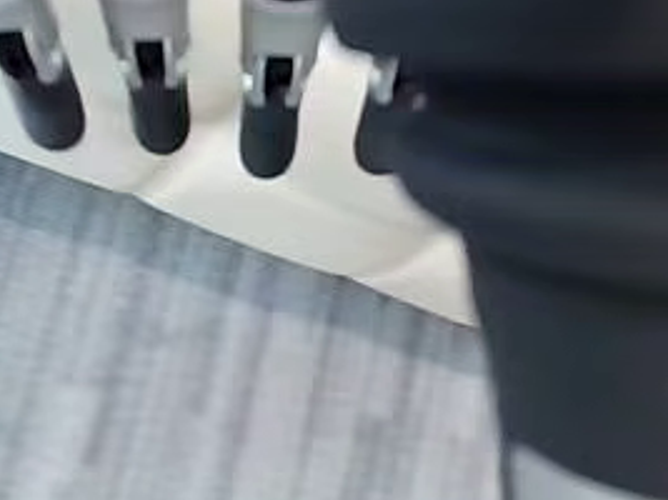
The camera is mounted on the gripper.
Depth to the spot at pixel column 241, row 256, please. Maybe 70.4 centimeters.
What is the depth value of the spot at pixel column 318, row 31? That's 15.2 centimeters.
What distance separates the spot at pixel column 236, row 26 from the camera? Looks like 34.0 centimeters.
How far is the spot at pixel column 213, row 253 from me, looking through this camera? Looks like 69.1 centimeters.
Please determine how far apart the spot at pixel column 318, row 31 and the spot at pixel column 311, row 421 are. 60.5 centimeters
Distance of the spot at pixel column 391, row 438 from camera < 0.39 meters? no
